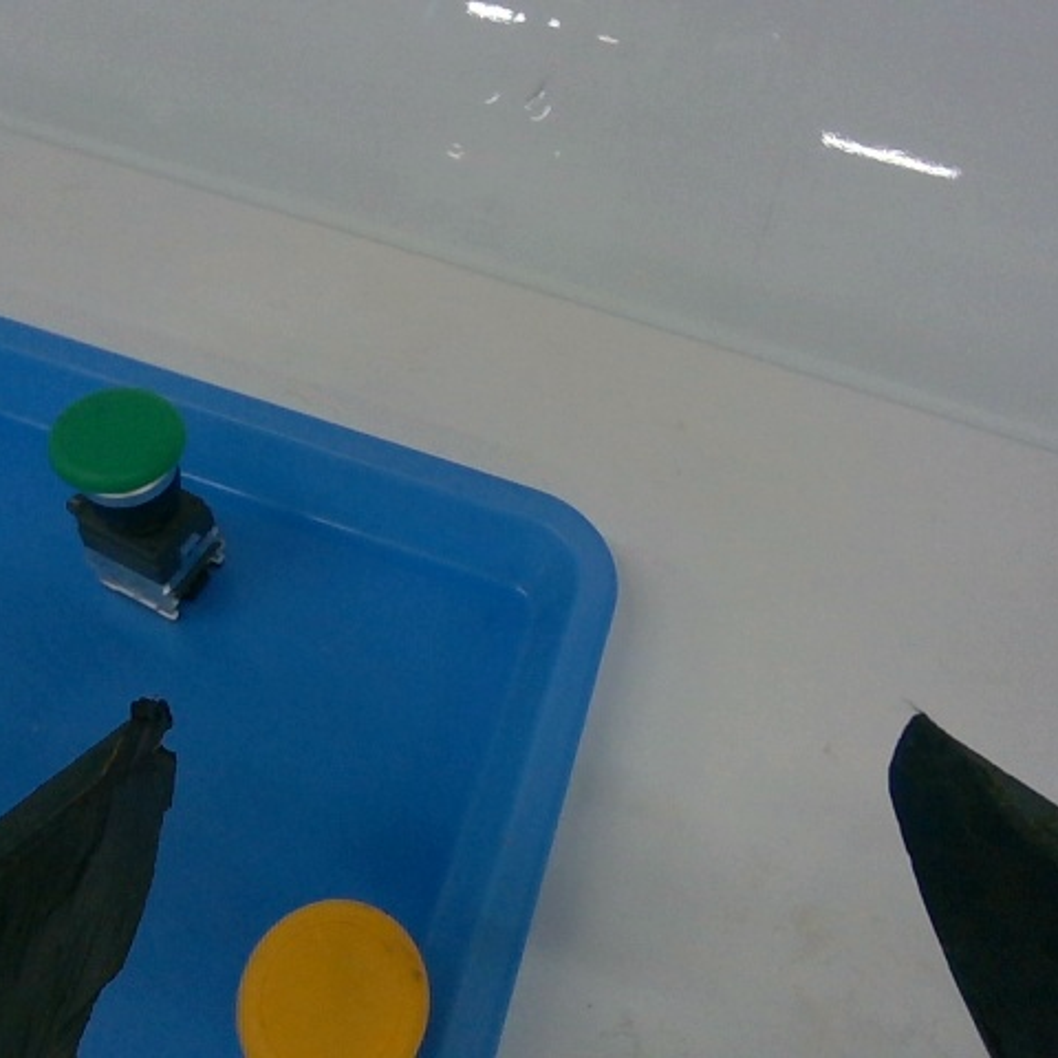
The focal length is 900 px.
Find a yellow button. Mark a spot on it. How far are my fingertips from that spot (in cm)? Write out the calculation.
Where the fingertips would meet: at (529, 759), depth: about 10.1 cm
Yellow button: at (336, 986), depth: about 17.8 cm
Ahead = object depth - fingertip depth = 17.8 - 10.1 = 7.7 cm
Right of the fingertips: about -3.2 cm
Down from the fingertips: about 6.3 cm
Straight-line distance = sqrt(ahead^2 + right^2 + down^2) = sqrt(7.7^2 + (-3.2)^2 + 6.3^2) = 10.5 cm
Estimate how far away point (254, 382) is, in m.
0.374
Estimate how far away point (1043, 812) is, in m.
0.084
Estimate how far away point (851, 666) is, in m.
0.319
